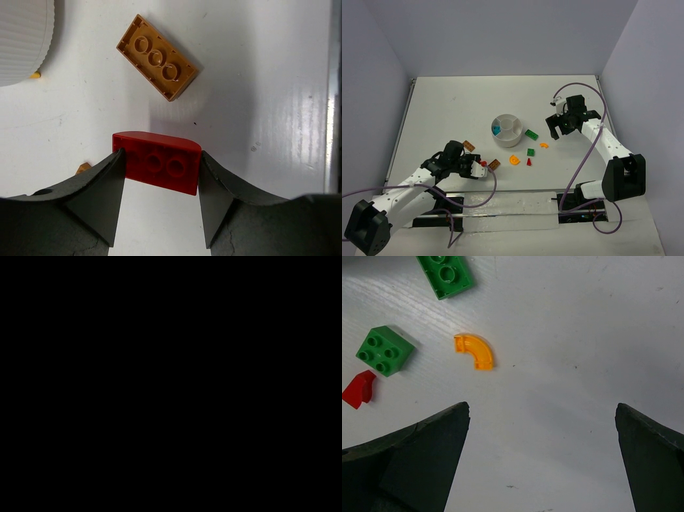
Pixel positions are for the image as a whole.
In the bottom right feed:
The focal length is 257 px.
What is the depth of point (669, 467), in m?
0.081
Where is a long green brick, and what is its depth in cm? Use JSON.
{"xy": [438, 258], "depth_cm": 20.5}
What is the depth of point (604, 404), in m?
0.255
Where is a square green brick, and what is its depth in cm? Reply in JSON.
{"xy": [384, 351], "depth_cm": 21.6}
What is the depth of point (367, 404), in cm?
25.6
